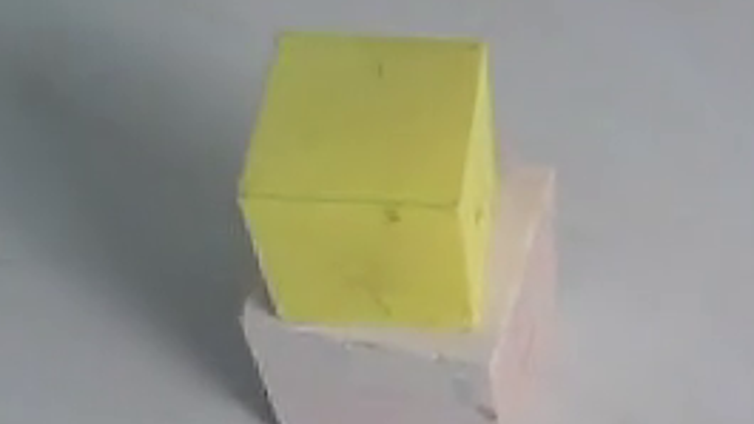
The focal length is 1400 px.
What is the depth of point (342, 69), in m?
0.40
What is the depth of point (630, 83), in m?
0.58
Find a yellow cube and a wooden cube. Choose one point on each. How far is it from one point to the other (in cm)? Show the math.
Yellow cube: pixel (371, 180), depth ≈ 38.0 cm
Wooden cube: pixel (402, 396), depth ≈ 45.4 cm
Offset in the image plane ≈ 5.8 cm
Depth offset = 45.4 - 38.0 = 7.4 cm
Total distance = √(offset in the image plane² + depth offset²) = √(5.8² + 7.4²) = 9.4 cm
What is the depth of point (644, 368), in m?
0.51
